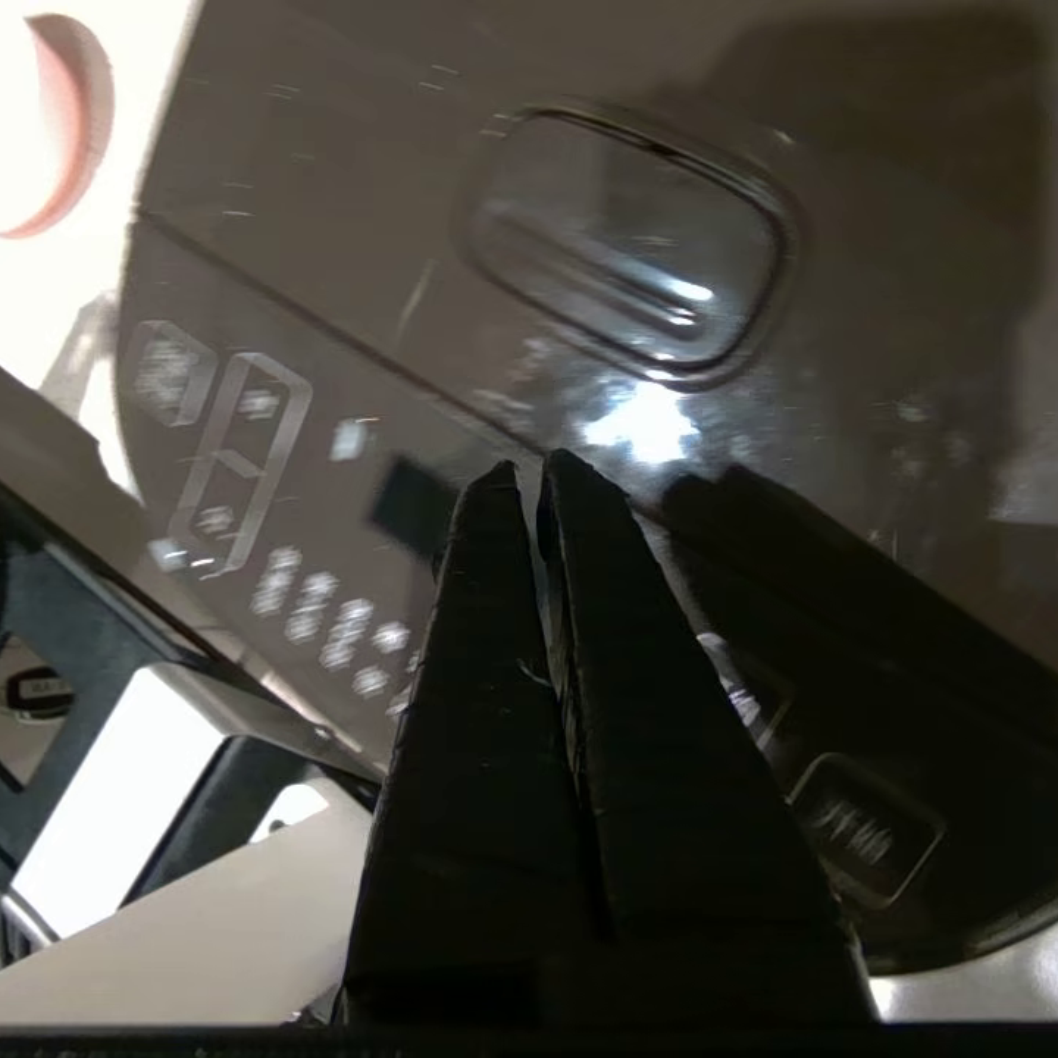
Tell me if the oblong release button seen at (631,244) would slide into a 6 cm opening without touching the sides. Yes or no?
yes
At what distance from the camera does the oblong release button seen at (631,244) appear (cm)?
17.0 cm
